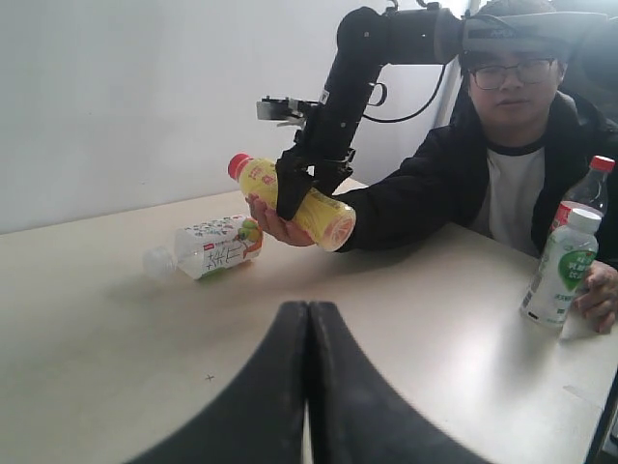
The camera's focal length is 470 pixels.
Tell me the width of the green label at (574, 265) in the real world. In cm, please.
=> About 3.6 cm.
what's the real distance the black jacket at (436, 188) to the green label at (574, 265)
In cm, please.
=> About 29.7 cm.
For this image, determine the depth of the green label at (574, 265). In cm, please.
=> About 64.8 cm.
